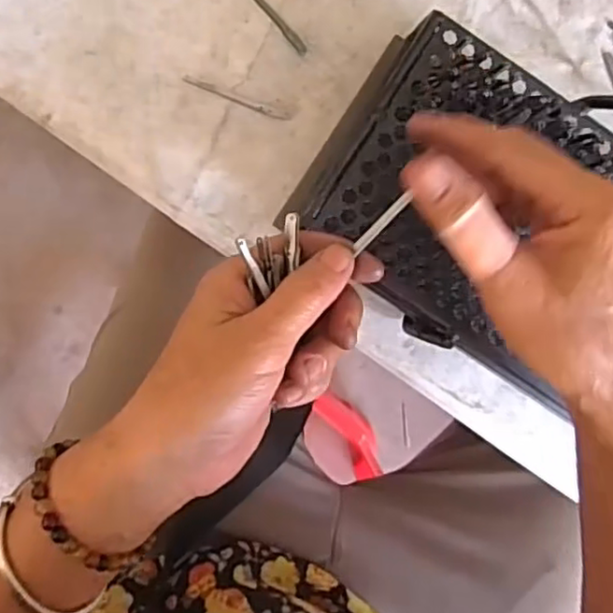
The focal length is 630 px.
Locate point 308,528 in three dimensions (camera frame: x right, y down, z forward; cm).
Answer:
(0.0, 13.9, 44.5)

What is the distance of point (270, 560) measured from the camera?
41.5cm

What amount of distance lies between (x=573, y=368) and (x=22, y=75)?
31.4 cm

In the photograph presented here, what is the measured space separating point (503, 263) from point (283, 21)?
21.2cm

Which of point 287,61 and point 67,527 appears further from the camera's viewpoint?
point 287,61

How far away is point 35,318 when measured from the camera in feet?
3.032

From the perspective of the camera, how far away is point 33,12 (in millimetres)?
330

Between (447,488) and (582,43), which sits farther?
(447,488)

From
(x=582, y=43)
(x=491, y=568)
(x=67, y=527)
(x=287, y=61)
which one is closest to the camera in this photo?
(x=67, y=527)

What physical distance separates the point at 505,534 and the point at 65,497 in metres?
0.353

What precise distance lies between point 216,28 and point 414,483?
37.2 cm

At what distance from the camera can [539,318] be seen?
0.246 m

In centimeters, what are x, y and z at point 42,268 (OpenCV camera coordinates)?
(-39.4, -6.0, 91.5)

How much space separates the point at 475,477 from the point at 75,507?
13.51 inches

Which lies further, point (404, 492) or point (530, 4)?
point (404, 492)

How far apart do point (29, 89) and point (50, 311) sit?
2.105ft

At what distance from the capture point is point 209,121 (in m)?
0.358

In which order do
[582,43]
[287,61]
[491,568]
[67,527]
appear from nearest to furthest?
1. [67,527]
2. [287,61]
3. [582,43]
4. [491,568]

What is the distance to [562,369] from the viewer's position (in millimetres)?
255

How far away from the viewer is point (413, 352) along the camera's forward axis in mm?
403

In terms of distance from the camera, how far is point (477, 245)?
0.241 m

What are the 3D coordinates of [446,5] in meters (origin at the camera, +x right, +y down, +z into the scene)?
(0.091, -0.197, 0.386)

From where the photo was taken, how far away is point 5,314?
3.021 ft
